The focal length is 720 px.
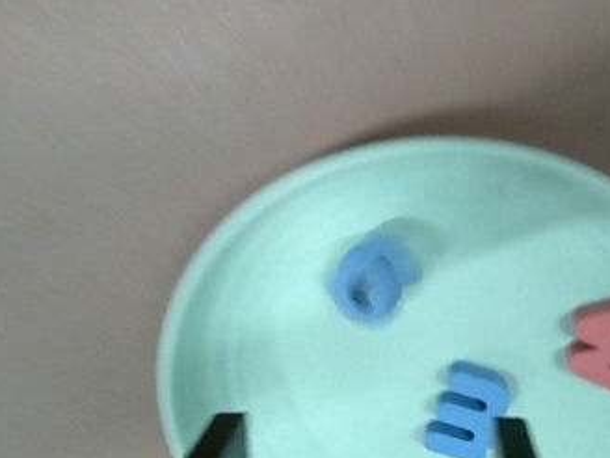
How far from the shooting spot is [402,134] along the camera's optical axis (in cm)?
23.7

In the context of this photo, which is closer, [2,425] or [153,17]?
[153,17]

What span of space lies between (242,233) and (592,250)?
0.115m

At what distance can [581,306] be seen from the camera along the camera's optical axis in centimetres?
24.0

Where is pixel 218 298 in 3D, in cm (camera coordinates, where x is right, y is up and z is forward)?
(-2.9, -2.4, 25.9)

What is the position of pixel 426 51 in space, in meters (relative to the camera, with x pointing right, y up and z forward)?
(0.039, 0.057, 0.225)

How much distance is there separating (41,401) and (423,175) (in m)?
0.187

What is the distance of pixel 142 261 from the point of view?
27.7 cm

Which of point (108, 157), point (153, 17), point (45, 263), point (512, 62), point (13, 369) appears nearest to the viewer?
point (512, 62)

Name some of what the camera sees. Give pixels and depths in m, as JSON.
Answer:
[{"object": "green plate", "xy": [278, 306], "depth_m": 0.265}]

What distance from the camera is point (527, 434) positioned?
14.6 cm

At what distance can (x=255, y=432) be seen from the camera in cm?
28.4

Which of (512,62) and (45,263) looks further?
(45,263)

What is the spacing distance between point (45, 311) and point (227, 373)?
0.077 meters

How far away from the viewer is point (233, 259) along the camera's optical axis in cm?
24.9

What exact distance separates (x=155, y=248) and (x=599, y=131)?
0.162 m

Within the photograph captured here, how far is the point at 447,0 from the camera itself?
21.8 centimetres

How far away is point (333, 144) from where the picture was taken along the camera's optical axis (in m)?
0.244
